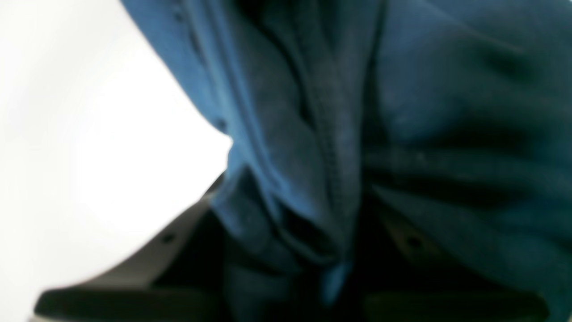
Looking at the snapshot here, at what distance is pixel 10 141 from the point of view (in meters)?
0.135

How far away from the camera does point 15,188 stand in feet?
0.466

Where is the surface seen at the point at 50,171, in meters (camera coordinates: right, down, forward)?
(-0.139, 0.004, 0.139)

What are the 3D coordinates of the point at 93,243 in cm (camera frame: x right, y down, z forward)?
(-12.2, 4.9, 14.8)

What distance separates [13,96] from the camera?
13.0 centimetres

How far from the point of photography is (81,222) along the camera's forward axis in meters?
0.146

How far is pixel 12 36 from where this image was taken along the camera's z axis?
123 millimetres

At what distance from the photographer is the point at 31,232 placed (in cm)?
15.0

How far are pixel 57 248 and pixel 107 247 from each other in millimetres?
35

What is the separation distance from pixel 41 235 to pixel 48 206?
0.022 meters

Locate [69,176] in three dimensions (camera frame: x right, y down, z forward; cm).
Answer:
(-12.9, 0.8, 13.9)

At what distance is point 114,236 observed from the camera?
0.480 ft

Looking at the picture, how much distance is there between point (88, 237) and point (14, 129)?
0.074m

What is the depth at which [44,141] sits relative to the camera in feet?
0.443

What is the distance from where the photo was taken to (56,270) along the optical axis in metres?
0.155
